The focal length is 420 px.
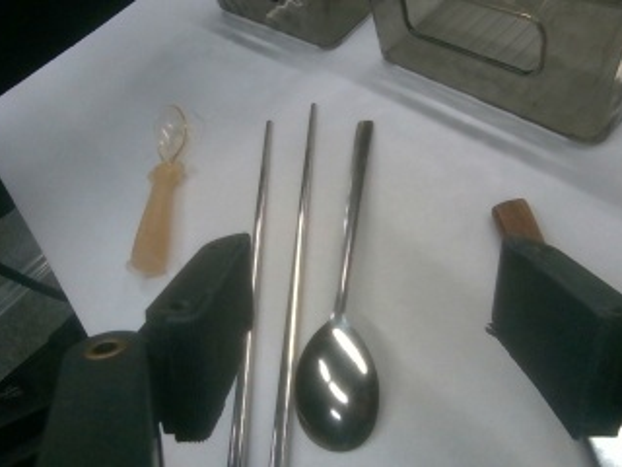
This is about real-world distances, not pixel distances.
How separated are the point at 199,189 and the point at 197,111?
78mm

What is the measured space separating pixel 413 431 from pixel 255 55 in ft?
0.952

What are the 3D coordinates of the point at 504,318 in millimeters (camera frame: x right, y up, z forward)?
(43, -19, 90)

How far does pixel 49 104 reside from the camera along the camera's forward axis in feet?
1.301

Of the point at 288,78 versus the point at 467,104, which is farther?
the point at 288,78

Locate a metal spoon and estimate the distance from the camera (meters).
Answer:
(339,374), 0.173 meters

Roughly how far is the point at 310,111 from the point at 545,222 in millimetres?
161

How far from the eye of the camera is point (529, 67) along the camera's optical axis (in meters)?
0.193

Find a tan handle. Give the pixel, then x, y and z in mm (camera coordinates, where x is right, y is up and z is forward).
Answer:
(156, 224), at (-91, 5, 256)

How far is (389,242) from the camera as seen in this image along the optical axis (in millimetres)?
211

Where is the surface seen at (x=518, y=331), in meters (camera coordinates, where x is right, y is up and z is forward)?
(0.043, -0.021, 0.086)

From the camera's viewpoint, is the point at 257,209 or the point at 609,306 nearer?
the point at 609,306

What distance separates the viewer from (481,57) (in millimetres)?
211

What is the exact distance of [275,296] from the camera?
21.7 cm

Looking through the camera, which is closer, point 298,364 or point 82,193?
point 298,364

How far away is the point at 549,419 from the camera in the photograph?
15.1 cm

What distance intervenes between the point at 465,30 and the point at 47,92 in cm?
38.3

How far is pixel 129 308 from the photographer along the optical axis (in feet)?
0.801

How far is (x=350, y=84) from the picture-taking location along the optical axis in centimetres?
28.2
